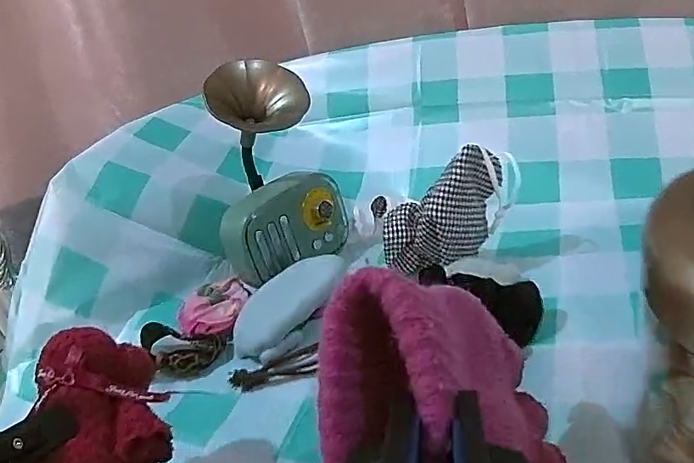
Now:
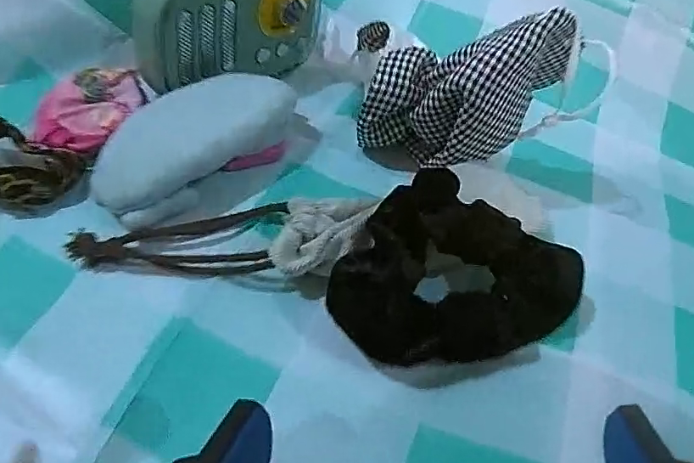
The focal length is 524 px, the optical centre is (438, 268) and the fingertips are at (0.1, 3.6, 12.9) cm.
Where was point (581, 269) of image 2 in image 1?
[537, 292]
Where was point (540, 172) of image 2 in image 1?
[520, 251]
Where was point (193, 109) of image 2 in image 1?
[283, 287]
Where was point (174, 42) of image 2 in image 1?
[257, 253]
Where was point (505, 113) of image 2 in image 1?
[468, 221]
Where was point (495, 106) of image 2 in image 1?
[460, 219]
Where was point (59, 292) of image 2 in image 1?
[229, 410]
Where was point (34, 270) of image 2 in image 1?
[208, 403]
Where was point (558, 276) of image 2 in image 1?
[522, 301]
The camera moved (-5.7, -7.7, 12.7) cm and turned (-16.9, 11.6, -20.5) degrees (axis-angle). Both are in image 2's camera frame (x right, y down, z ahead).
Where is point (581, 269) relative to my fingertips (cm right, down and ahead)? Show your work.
In image 1: (537, 292)
Lens distortion: small
Corrected for the turn = (537, 292) rotated by (16.9, -11.6, 20.5) degrees = (445, 153)
Shift in x = 445 - 581 = -136 px
Pixels from centre = 445 - 438 = 7 px
Depth = (focal length * move right - pixels from centre * move ahead) / shift = (524 * (-5.7) - 7 * 12.7) / (-136) = (-2986.8 - 88.9) / (-136) = -3075.7 / (-136) = 22.6 cm
Right of the camera = (x - centre x) * depth / focal length = (581 - 438) * 22.6 / 524 = 6.2 cm
Down from the camera = (y - centre y) * depth / focal length = (269 - 268) * 22.6 / 524 = 0.0 cm
From the fingertips = (right, down, depth) - fingertips = (6.2, 0.0, 22.6) - (0.1, 3.6, 12.9) = (6.1, -3.6, 9.7) cm
Between the fingers? no
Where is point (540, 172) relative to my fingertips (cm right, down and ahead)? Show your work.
In image 1: (520, 251)
Lens distortion: small
Corrected for the turn = (520, 251) rotated by (16.9, -11.6, 20.5) degrees = (445, 107)
Shift in x = 445 - 540 = -95 px
Pixels from centre = 445 - 438 = 7 px
Depth = (focal length * move right - pixels from centre * move ahead) / shift = (524 * (-5.7) - 7 * 12.7) / (-95) = (-2986.8 - 88.9) / (-95) = -3075.7 / (-95) = 32.4 cm
Right of the camera = (x - centre x) * depth / focal length = (540 - 438) * 32.4 / 524 = 6.3 cm
Down from the camera = (y - centre y) * depth / focal length = (172 - 268) * 32.4 / 524 = -5.9 cm
From the fingertips = (right, down, depth) - fingertips = (6.3, -5.9, 32.4) - (0.1, 3.6, 12.9) = (6.2, -9.5, 19.5) cm
Between the fingers? no
